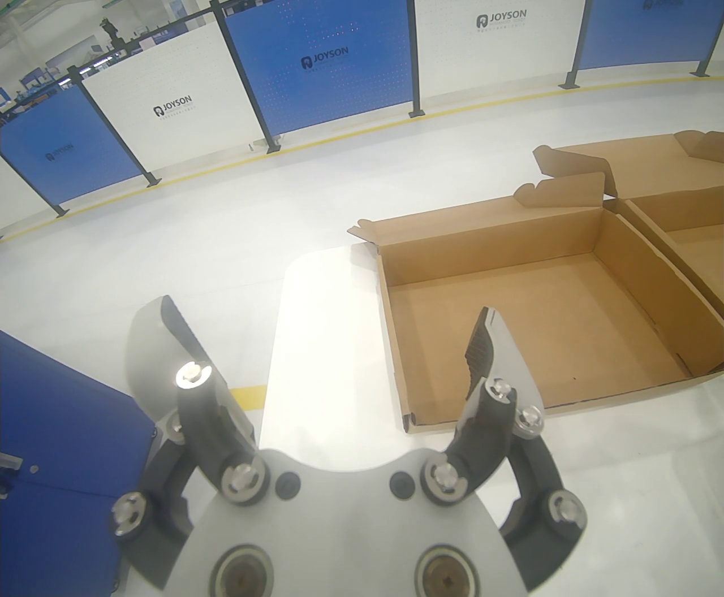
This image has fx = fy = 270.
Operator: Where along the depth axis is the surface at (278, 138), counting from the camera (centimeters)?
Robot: 291.7 cm.
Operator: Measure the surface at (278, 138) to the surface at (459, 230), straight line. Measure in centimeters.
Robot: 319.3 cm.
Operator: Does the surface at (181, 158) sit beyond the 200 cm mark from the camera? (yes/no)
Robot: Yes.
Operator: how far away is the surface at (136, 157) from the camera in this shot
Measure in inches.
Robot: 110.2 in.
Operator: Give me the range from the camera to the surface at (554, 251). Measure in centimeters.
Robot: 37.8 cm.
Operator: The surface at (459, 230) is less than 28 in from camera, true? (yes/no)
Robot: Yes.
